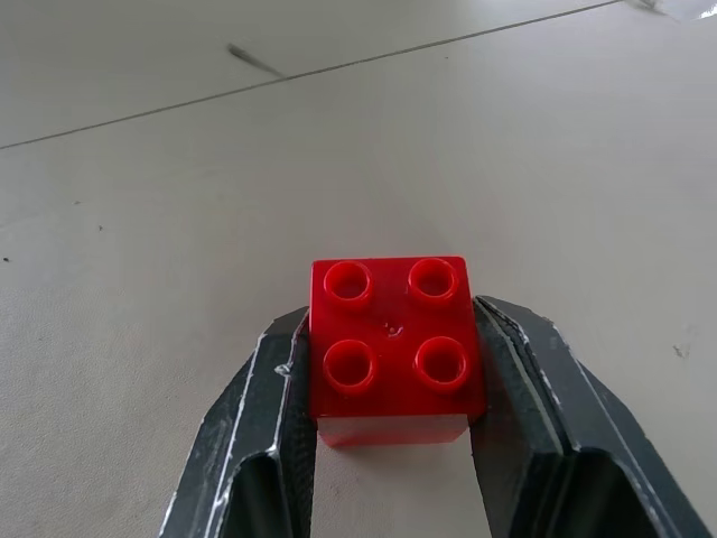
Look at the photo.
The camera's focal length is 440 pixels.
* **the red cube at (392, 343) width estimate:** 1.2 in
